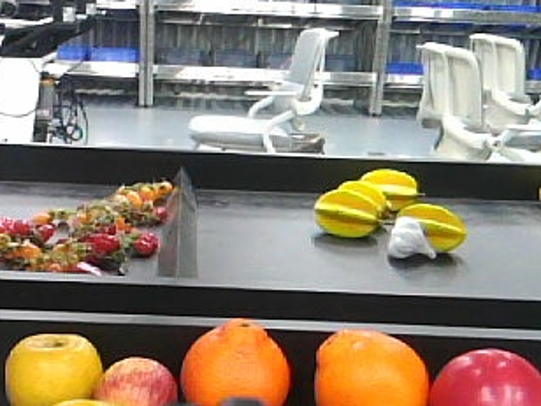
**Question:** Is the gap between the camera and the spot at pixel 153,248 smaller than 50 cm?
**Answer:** no

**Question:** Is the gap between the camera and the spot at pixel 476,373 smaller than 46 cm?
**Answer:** no

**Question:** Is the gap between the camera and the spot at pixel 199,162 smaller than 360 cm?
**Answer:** yes

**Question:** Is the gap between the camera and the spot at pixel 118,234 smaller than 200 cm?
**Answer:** yes

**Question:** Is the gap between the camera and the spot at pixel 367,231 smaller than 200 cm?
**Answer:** yes

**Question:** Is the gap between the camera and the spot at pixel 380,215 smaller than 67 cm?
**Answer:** no

